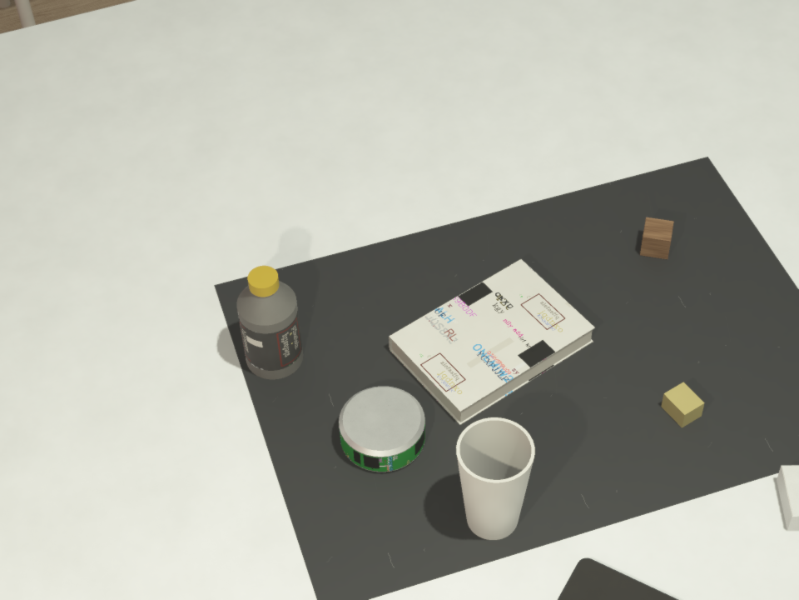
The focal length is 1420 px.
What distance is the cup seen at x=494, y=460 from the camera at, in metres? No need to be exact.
1.3 m.
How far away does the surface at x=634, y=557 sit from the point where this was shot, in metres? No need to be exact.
1.3 m.
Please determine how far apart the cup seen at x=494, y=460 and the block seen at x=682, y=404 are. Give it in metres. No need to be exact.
0.2 m.
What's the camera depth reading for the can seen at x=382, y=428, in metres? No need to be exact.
1.4 m.
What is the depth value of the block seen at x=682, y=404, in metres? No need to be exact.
1.4 m.
